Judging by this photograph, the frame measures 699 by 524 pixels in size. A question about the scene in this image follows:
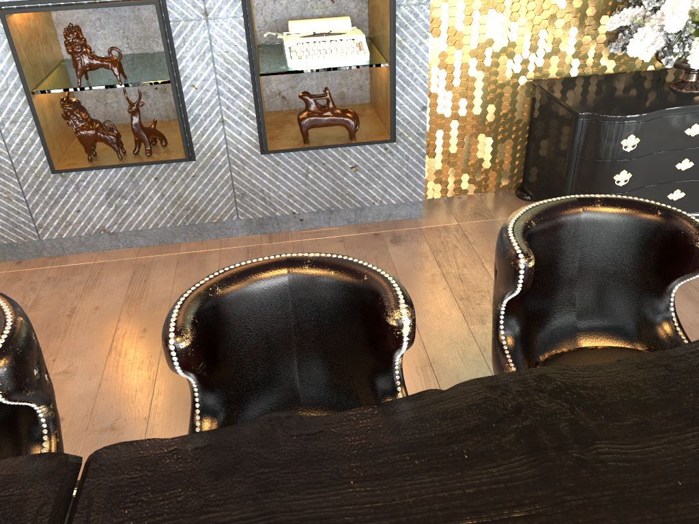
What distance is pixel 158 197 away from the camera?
3.37 metres

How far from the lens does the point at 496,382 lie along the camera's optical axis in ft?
4.01

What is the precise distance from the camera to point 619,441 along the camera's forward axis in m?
1.08

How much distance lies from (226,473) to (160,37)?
10.0 ft

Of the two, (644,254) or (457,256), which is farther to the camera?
(457,256)

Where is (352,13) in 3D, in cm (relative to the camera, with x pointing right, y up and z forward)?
(2, 143, 357)

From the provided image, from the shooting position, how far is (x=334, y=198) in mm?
3532

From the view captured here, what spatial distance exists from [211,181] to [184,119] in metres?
0.38

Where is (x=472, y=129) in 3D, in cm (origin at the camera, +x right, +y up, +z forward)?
(76, 77, 372)

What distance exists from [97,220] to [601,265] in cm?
278

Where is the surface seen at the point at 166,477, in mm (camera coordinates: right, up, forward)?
(-321, -387, 1059)

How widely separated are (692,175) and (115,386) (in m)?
3.14

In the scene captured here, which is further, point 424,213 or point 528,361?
point 424,213

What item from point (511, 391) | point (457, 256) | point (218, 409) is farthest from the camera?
point (457, 256)

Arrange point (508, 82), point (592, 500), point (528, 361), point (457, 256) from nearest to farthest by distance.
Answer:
point (592, 500) < point (528, 361) < point (457, 256) < point (508, 82)

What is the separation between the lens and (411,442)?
110 centimetres

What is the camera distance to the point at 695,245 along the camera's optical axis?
1.36 metres

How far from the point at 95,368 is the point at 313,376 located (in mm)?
1665

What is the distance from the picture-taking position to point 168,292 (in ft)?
10.3

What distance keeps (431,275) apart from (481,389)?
198 cm

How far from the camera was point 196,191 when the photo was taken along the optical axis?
339 cm

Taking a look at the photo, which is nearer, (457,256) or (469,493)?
(469,493)

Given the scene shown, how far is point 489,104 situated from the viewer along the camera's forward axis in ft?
12.0
